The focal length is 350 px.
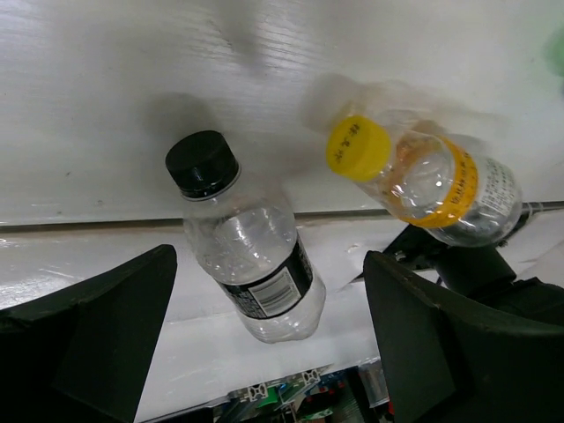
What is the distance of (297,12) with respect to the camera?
0.139 meters

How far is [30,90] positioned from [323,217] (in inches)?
7.59

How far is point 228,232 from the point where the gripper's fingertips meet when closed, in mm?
27

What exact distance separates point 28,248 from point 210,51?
0.146 meters

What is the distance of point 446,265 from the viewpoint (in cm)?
35.3

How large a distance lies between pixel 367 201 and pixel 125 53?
0.197m

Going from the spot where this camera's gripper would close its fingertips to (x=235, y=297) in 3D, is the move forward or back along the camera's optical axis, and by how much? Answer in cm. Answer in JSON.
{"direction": "forward", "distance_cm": 4.9}

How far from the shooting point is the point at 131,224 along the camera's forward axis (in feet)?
0.672

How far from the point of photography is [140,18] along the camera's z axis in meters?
0.122

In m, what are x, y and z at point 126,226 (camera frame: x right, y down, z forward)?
(-0.092, 0.007, 0.203)

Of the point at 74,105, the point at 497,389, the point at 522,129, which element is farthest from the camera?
the point at 522,129

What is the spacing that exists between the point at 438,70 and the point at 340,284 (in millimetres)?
247

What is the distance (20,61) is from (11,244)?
0.105m

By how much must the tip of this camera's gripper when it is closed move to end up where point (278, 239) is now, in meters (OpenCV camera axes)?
(0.004, -0.004, 0.031)

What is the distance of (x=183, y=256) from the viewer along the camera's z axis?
241mm

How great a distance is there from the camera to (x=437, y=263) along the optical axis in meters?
0.366

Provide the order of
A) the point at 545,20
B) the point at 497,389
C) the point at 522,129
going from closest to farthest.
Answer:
the point at 497,389
the point at 545,20
the point at 522,129

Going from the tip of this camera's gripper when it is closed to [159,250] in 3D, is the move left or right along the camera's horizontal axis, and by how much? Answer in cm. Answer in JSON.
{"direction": "left", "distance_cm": 4.1}

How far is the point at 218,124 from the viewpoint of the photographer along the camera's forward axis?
6.66 inches

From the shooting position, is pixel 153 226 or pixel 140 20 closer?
pixel 140 20

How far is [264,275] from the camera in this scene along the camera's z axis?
18.4 centimetres

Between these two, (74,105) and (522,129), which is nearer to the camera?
(74,105)

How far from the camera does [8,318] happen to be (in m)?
0.067

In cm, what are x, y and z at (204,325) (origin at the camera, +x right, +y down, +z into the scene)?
(-8.0, 11.4, 35.4)

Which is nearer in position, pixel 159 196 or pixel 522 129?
pixel 159 196

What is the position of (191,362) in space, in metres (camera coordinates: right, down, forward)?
(-0.113, 0.185, 0.430)

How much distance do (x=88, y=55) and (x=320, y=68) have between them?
0.319ft
